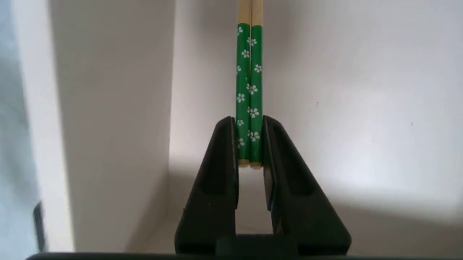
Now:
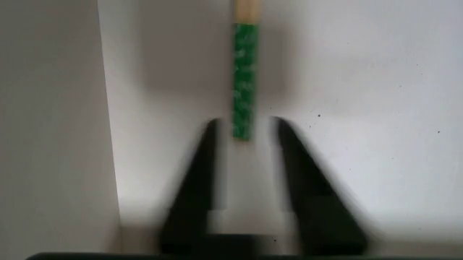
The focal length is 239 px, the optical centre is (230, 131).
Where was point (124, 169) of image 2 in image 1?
[175, 134]
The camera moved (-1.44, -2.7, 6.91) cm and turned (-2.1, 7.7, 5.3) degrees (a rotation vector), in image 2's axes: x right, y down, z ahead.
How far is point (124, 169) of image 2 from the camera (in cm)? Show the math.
In image 1: (175, 134)
Lens distortion: small
Corrected for the turn = (175, 134) rotated by (2.1, -7.7, -5.3) degrees = (140, 132)
Parallax in y = 132 - 169 = -37 px
Pixels from centre = 132 - 131 = 1 px
Depth = (focal length * move down - pixels from centre * move ahead) / parallax = (239 * (-2.7) - 1 * 6.91) / (-37) = (-645.3 - 6.91) / (-37) = -652.21 / (-37) = 17.6 cm
